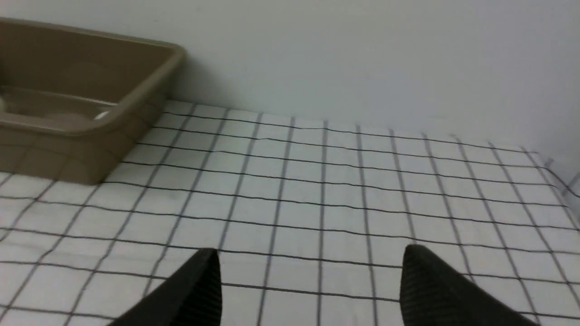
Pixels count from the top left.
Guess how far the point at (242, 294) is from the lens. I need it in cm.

Depth: 34.5 centimeters.

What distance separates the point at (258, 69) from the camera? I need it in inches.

Its depth is about 22.2 inches.

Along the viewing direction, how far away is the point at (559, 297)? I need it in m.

0.380 meters or so.

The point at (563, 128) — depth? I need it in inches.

It's 22.5 inches away.

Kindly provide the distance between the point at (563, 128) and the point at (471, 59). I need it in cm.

roughly 17.4 centimeters

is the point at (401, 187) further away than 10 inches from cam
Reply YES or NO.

YES.

